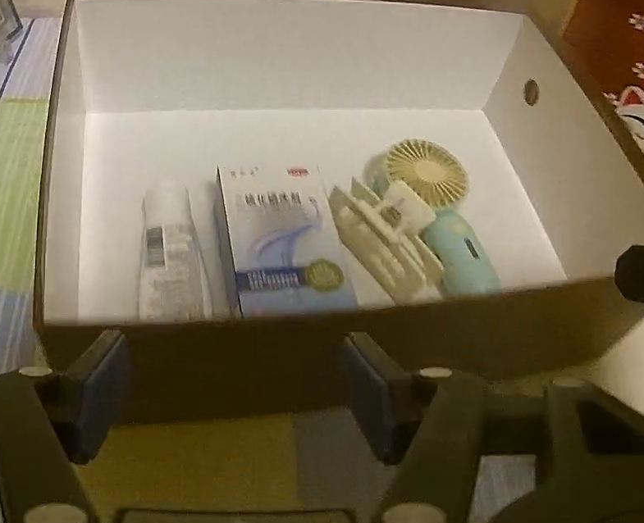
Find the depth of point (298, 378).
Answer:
~0.288m
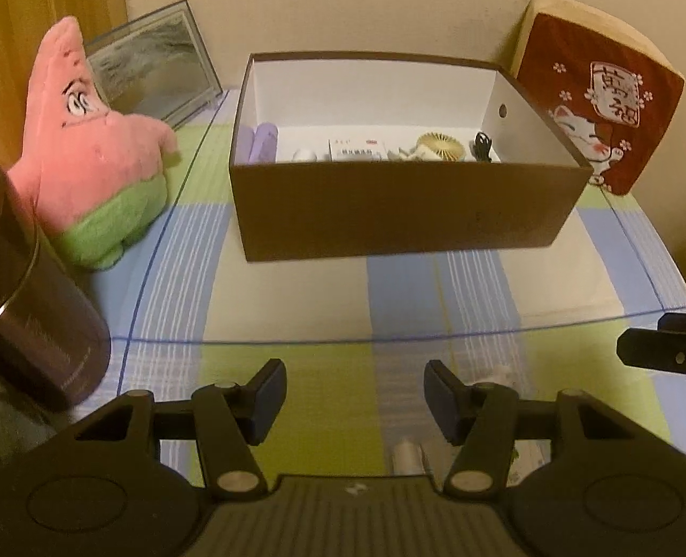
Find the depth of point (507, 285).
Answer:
~0.390m
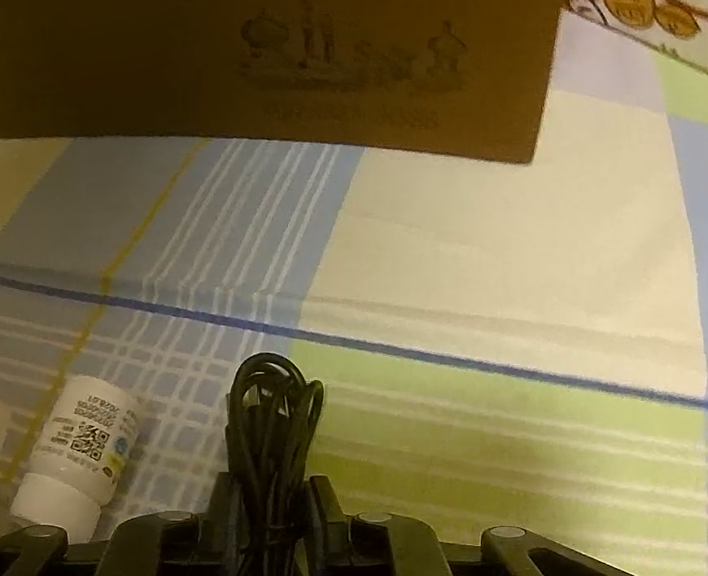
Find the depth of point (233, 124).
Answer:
~0.267m
